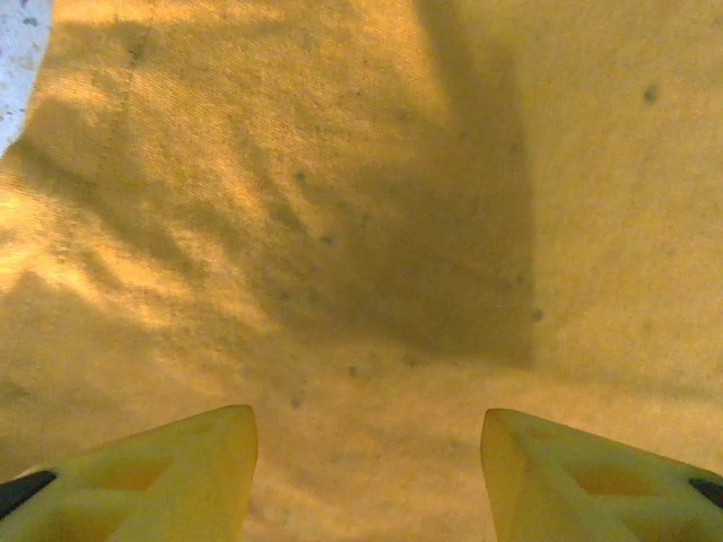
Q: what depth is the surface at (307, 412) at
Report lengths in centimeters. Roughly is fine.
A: 11
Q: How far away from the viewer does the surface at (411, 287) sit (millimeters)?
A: 109
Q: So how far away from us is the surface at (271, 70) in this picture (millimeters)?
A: 103
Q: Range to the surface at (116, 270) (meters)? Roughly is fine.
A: 0.11
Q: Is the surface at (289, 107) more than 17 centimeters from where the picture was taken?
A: Nope.
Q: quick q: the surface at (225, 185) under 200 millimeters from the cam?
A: Yep.
